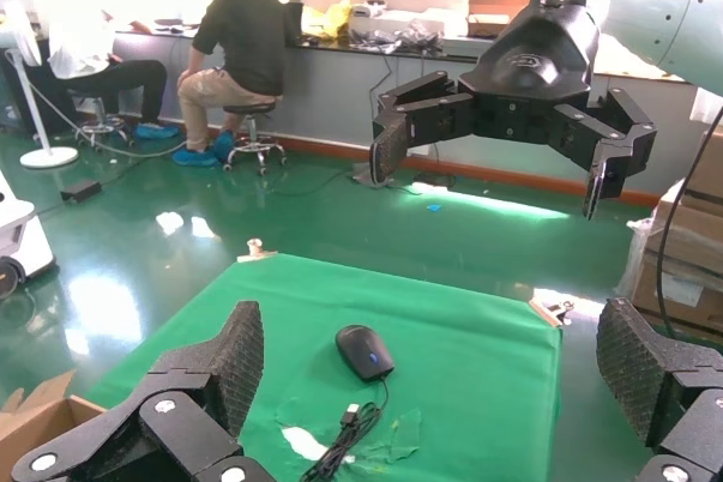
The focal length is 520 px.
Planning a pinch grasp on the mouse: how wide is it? Just about 5.9 cm.
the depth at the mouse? Roughly 70.8 cm.
